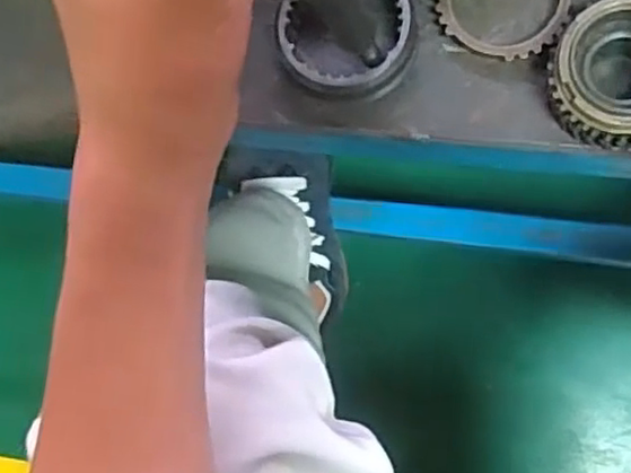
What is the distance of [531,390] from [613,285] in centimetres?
19.4

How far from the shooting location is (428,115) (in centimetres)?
36.4

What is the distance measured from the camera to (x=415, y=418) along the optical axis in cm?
106.2

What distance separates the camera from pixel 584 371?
99.6cm

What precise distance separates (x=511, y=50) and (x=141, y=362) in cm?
23.0

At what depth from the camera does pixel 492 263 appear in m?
1.04

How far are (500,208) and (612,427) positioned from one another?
38.1 cm

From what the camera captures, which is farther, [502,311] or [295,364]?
[502,311]

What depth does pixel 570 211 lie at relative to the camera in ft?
2.67

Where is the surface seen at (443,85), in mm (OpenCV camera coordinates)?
(65, -76, 365)

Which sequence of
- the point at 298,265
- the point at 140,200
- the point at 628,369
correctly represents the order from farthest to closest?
the point at 628,369 → the point at 298,265 → the point at 140,200

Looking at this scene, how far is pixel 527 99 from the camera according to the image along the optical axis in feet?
1.16

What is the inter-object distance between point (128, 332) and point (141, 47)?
0.10m

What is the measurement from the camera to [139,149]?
0.722 ft

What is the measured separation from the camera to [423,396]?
106.5 cm

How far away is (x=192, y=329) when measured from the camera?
26.9 cm

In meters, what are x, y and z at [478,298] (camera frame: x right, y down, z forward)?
(0.240, 0.092, 1.045)

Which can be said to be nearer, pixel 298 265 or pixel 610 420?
pixel 298 265

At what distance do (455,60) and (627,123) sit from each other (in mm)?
94

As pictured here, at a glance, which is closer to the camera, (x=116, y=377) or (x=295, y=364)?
(x=116, y=377)

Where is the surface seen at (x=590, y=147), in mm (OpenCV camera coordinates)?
(133, -43, 340)

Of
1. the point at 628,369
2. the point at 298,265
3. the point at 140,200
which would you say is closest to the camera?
the point at 140,200

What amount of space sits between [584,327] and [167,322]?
867 mm
